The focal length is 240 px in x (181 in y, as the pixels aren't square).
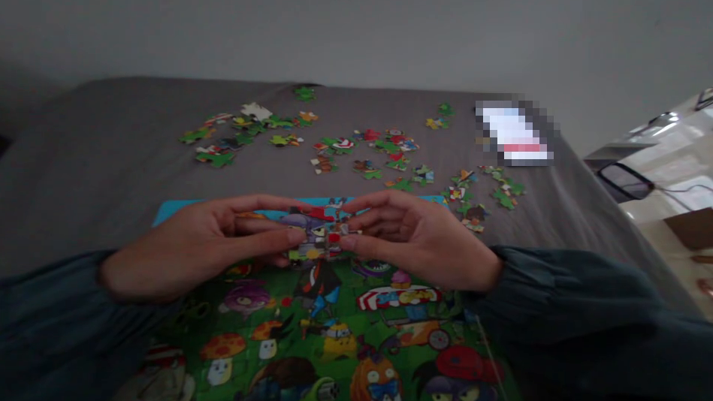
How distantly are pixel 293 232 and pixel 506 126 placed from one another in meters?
0.401

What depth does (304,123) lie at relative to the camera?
0.330 meters

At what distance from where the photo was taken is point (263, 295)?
8.23 inches

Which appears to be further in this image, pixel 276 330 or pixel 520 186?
pixel 520 186

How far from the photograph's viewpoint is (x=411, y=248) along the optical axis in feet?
0.548

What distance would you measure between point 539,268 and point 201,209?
0.238 meters

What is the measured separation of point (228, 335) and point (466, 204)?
283 millimetres

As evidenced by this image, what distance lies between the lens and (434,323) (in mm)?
208

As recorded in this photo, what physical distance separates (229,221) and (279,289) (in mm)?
91

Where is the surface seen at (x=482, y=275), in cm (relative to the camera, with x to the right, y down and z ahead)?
(8.5, 6.8, 15.8)

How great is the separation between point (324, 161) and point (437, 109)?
0.232 metres

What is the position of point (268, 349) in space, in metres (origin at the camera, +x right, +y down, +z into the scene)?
(-0.066, 0.149, 0.187)

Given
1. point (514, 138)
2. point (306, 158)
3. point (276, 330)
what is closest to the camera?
point (276, 330)

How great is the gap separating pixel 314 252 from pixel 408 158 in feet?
0.677

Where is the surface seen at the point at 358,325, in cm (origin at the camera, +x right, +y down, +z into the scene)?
(0.2, 13.9, 20.3)

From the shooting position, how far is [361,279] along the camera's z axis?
0.223 meters

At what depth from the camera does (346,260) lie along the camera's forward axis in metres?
0.234

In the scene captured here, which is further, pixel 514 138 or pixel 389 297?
pixel 514 138

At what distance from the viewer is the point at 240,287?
21.2 cm

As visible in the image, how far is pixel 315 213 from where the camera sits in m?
0.193

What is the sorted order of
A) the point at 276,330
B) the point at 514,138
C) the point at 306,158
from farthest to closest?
the point at 514,138
the point at 306,158
the point at 276,330

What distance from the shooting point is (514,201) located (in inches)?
11.76
